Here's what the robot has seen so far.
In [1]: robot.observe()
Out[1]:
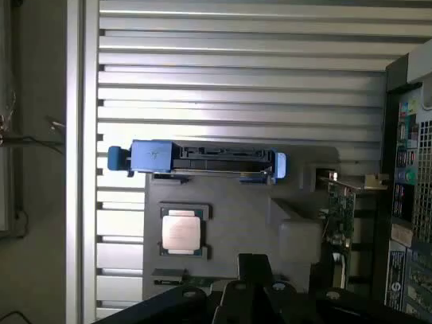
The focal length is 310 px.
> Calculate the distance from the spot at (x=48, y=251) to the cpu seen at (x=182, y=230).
43.5 inches.
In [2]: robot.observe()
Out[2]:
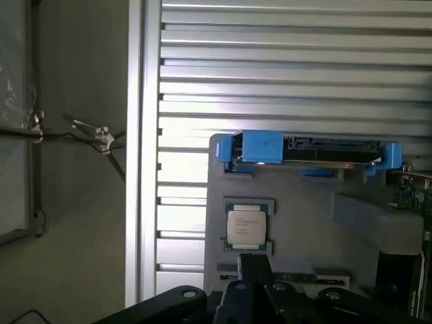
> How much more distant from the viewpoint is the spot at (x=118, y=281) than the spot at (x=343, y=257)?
33.6 inches.
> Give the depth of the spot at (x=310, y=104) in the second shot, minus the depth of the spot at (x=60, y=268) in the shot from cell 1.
-33.8 inches.
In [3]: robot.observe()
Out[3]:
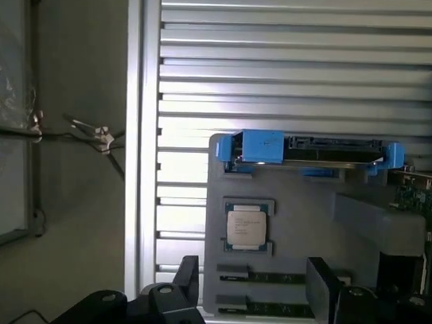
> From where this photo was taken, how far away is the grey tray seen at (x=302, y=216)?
13.6 inches.
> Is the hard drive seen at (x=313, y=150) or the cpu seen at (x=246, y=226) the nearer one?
The hard drive.
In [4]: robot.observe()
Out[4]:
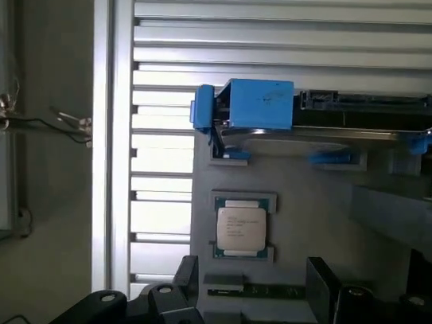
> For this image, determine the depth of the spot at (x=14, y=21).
43.7 inches.
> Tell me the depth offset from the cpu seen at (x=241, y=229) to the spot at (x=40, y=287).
34.7 inches.
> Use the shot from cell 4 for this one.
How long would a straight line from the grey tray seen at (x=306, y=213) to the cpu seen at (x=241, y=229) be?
2.4 inches.
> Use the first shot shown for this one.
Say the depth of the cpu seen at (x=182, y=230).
13.5 inches.
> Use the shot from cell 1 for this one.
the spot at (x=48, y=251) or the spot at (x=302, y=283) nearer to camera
The spot at (x=302, y=283).
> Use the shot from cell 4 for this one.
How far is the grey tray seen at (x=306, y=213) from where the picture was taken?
11.0 inches.
